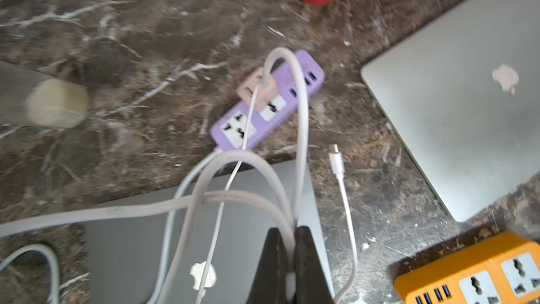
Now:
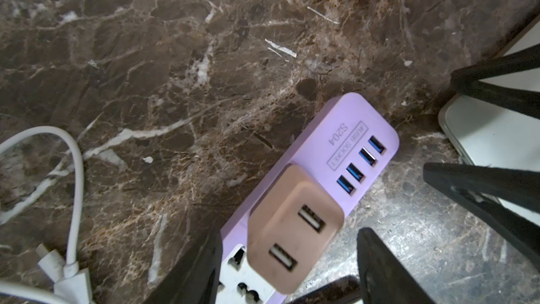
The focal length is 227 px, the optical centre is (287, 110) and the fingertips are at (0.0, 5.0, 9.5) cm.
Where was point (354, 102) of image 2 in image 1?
[302, 54]
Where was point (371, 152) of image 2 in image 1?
[307, 78]
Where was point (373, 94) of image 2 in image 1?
[323, 58]
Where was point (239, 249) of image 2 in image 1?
[240, 113]
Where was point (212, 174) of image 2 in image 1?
[234, 89]
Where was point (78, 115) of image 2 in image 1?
[181, 55]
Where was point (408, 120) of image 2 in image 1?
[343, 74]
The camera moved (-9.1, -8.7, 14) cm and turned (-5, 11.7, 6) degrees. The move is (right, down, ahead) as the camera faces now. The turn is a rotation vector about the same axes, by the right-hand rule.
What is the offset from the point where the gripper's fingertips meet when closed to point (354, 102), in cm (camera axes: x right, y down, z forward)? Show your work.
In image 1: (302, 54)
Lens distortion: small
With the camera's turn undone = (302, 54) rotated by (5, -11.7, -6) degrees = (248, 33)
Parallax in x = 248 - 354 = -106 px
Pixels from centre = 248 - 287 = -39 px
Depth = (focal length · move right - pixels from centre · move ahead) / parallax = (227 · (-9.1) - (-39) · 14) / (-106) = (-2065.7 - (-546)) / (-106) = -1519.7 / (-106) = 14.3 cm
Right of the camera = (x - centre x) · depth / focal length = (354 - 287) · 14.3 / 227 = 4.2 cm
Down from the camera = (y - centre y) · depth / focal length = (102 - 110) · 14.3 / 227 = -0.5 cm
From the fingertips = (right, down, depth) - fingertips = (4.2, -0.5, 14.3) - (0.0, 5.0, 9.5) = (4.2, -5.5, 4.8) cm
Between the fingers? no
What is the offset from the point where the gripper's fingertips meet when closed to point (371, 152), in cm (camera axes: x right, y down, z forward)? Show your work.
In image 1: (307, 78)
Lens distortion: small
With the camera's turn undone = (307, 78) rotated by (5, -11.7, -6) degrees = (256, 58)
Parallax in x = 256 - 371 = -115 px
Pixels from centre = 256 - 287 = -31 px
Depth = (focal length · move right - pixels from centre · move ahead) / parallax = (227 · (-9.1) - (-31) · 14) / (-115) = (-2065.7 - (-434)) / (-115) = -1631.7 / (-115) = 14.2 cm
Right of the camera = (x - centre x) · depth / focal length = (371 - 287) · 14.2 / 227 = 5.3 cm
Down from the camera = (y - centre y) · depth / focal length = (152 - 110) · 14.2 / 227 = 2.6 cm
From the fingertips = (right, down, depth) - fingertips = (5.3, 2.6, 14.2) - (0.0, 5.0, 9.5) = (5.3, -2.4, 4.7) cm
Between the fingers? no
